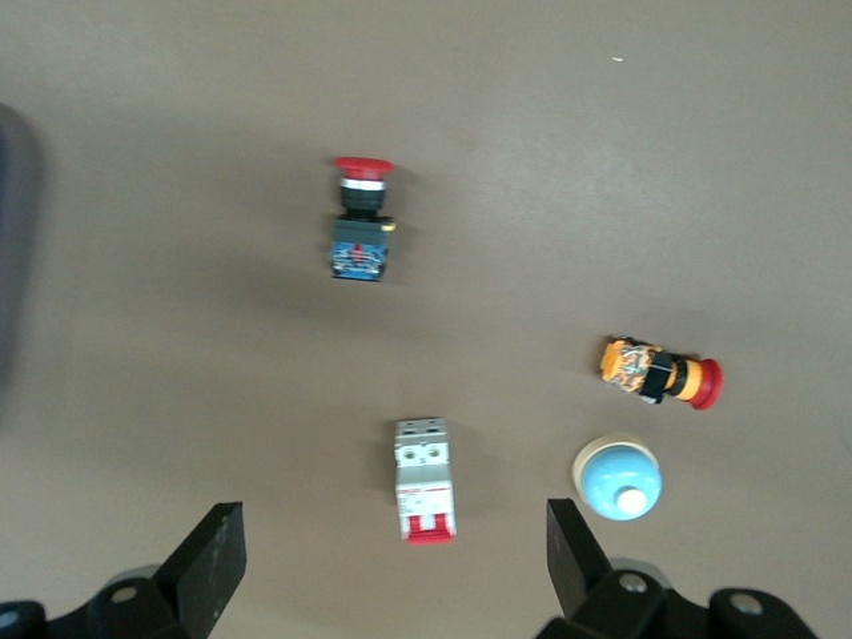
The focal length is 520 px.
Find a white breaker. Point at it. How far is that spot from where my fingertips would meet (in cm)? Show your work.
Where the fingertips would meet: at (395, 509), depth ≈ 16.4 cm
White breaker: at (421, 449), depth ≈ 36.1 cm
Ahead = object depth - fingertip depth = 36.1 - 16.4 = 19.7 cm
Right of the fingertips ≈ 0.5 cm
Down from the fingertips ≈ 3.0 cm
Total distance = √(ahead² + right² + down²) = √(19.7² + 0.5² + 3.0²) = 19.9 cm
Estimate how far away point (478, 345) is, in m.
0.385
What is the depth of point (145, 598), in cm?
10.2
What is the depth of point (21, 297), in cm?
37.5
